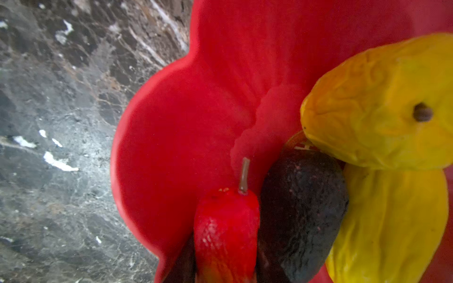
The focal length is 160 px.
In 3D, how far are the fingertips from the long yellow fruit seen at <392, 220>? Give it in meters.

about 0.103 m

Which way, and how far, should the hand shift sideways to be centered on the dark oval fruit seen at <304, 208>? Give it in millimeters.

right 45 mm

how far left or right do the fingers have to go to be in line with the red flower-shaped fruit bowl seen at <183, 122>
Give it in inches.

left 0.8 in

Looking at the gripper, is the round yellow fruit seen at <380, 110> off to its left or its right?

right

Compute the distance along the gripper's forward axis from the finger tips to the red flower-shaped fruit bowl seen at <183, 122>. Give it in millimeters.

about 17 mm

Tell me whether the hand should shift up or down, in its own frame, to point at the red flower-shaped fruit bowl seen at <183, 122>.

up

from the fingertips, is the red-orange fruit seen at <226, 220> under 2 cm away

no

